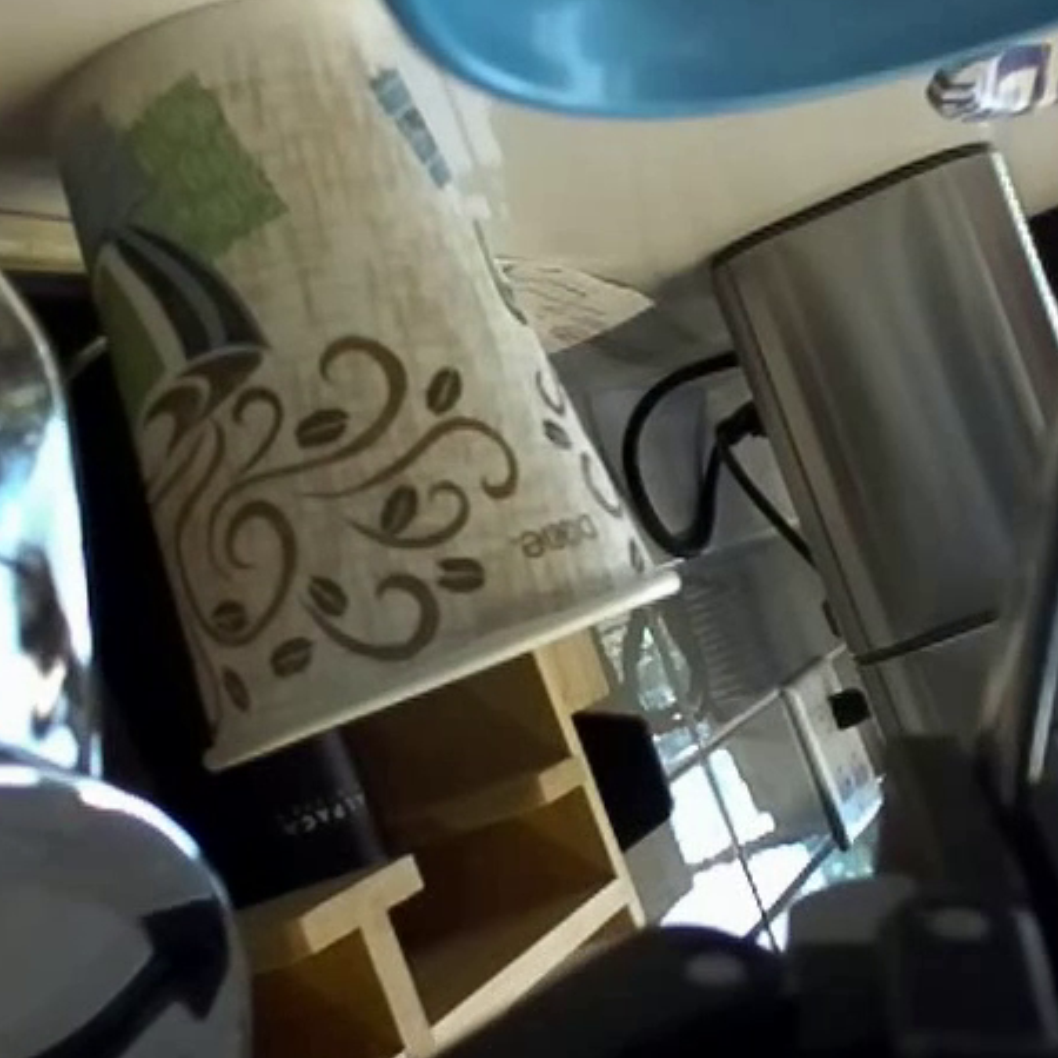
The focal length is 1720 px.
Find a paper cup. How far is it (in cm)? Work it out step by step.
Location: (375, 480)
Opposite edges: (190, 14), (448, 681)
Apparent size = √((448 − 190)² + (681 − 14)²) = 715 px
Real size ≈ 11.3 cm
Distance from the camera = focal length × real size / apparent size = 1720 × 11.3 / 715 = 27.2 cm
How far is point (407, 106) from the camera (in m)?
0.295
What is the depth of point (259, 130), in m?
0.273
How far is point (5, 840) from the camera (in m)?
0.134
